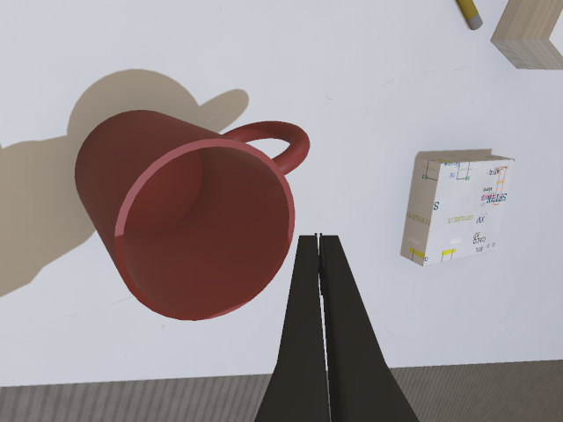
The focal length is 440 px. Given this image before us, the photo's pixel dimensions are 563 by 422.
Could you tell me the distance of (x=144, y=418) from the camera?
1.431 m

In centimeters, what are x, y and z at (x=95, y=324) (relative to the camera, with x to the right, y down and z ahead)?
(-11.7, 7.2, 28.0)

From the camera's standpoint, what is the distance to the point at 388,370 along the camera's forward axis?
0.108 meters

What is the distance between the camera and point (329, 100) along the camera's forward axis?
1.054ft

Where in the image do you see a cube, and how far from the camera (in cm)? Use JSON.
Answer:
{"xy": [531, 34], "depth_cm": 36.0}

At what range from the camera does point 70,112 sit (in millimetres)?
239

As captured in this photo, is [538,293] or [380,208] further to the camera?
[538,293]

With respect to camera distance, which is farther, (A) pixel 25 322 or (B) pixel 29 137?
(A) pixel 25 322

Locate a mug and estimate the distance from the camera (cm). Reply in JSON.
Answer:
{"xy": [190, 208], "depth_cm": 28.4}

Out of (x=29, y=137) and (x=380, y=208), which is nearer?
(x=29, y=137)

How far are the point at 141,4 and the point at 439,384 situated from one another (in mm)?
2457

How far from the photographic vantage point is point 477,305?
1.651 ft

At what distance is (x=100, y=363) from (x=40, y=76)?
179 millimetres

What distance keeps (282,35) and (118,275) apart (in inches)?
7.32

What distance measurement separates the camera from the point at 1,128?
0.225 meters

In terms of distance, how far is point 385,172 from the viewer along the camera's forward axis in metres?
0.371

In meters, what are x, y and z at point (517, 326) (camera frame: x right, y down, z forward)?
(0.302, 0.148, 0.567)

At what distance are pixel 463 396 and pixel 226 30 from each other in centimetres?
267.5

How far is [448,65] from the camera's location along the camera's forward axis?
0.372m
